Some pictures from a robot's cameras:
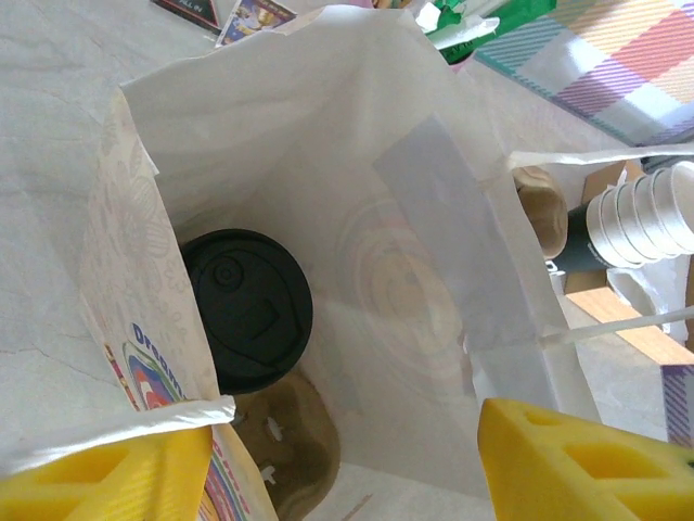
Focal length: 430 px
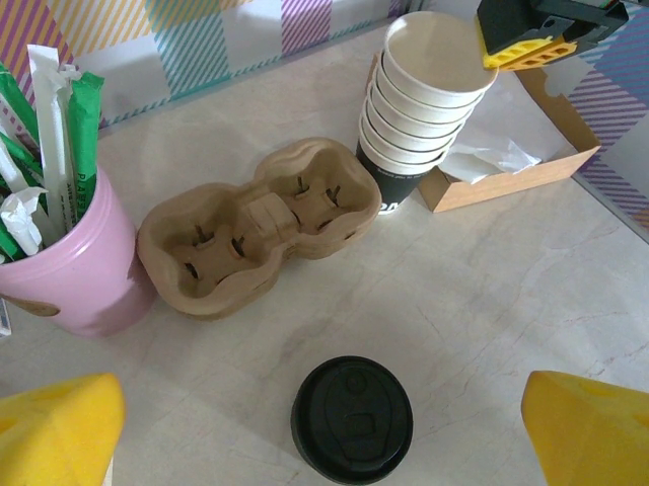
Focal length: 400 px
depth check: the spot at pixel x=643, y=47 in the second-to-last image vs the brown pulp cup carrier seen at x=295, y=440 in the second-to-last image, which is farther The spot at pixel x=643, y=47 in the second-to-last image.
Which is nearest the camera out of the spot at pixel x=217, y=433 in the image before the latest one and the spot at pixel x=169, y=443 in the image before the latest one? The spot at pixel x=169, y=443 in the image before the latest one.
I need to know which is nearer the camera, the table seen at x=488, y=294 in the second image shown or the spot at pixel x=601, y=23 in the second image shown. The spot at pixel x=601, y=23 in the second image shown.
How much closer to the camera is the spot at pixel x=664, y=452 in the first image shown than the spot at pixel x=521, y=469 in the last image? 0.279 metres.
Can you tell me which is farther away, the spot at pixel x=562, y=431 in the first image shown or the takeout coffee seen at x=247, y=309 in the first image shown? The takeout coffee seen at x=247, y=309 in the first image shown.
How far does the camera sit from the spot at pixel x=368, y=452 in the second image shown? Around 0.269 metres.
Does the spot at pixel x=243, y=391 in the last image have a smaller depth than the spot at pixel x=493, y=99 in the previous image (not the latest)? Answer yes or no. Yes.
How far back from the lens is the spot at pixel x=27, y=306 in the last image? Around 0.279 metres.
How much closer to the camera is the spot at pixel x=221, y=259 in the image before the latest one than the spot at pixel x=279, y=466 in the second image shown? 0.108 metres.
